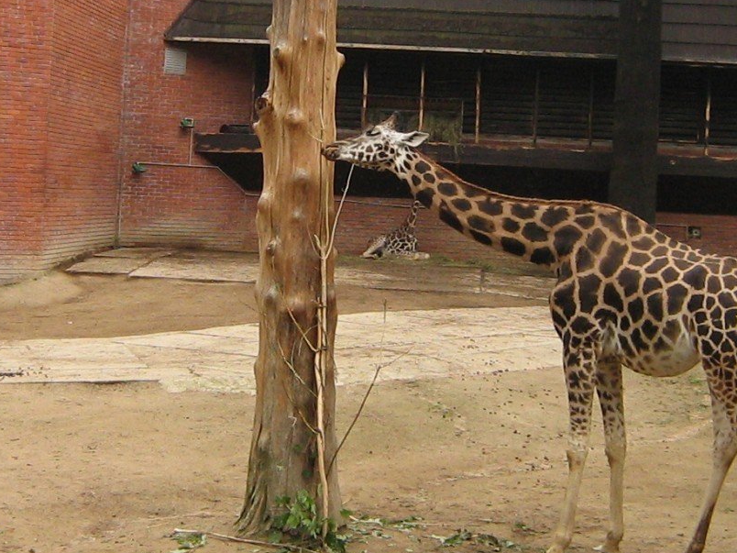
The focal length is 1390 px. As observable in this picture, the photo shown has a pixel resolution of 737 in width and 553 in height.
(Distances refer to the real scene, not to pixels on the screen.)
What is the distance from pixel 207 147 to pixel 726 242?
9136 millimetres

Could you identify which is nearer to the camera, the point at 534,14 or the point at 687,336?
the point at 687,336

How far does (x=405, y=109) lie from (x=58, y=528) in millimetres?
16121

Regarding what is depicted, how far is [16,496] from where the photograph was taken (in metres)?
9.44

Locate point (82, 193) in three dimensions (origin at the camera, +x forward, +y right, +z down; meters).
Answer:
(22.33, -4.66, -1.36)

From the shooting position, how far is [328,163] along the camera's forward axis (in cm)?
828

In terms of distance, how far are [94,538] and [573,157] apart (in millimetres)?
15785

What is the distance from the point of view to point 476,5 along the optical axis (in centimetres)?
2411

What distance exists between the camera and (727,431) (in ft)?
27.2

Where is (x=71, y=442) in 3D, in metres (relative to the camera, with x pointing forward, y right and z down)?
(10.95, -2.34, 1.30)

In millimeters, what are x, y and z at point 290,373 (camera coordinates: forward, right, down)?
(8219, -467, 564)

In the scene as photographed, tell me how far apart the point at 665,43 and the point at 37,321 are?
38.6 ft

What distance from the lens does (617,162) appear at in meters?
21.6

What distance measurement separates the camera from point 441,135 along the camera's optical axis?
22.3 metres

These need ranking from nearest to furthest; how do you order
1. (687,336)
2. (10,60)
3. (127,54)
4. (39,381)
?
1. (687,336)
2. (39,381)
3. (10,60)
4. (127,54)

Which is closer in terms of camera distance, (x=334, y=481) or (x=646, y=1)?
(x=334, y=481)

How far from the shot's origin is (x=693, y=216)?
24690 mm

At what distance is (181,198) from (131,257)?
92.1 inches

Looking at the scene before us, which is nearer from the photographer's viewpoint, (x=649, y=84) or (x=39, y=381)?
(x=39, y=381)

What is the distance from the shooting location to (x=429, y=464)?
11214mm

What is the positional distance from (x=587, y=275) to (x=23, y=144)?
1320 centimetres

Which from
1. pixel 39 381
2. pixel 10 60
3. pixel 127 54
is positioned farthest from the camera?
pixel 127 54

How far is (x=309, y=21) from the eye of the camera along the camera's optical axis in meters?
8.18
